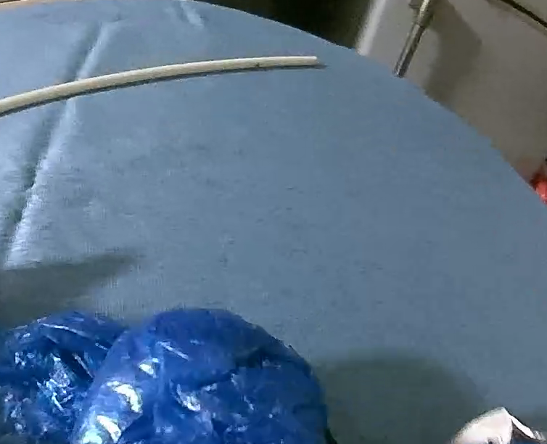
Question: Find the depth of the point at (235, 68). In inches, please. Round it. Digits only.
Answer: 14

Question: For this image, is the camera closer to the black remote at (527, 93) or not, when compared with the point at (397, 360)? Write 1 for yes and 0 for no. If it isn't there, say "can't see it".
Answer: can't see it

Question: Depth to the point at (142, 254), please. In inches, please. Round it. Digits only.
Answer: 8

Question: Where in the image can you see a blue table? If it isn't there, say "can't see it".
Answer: (273, 202)

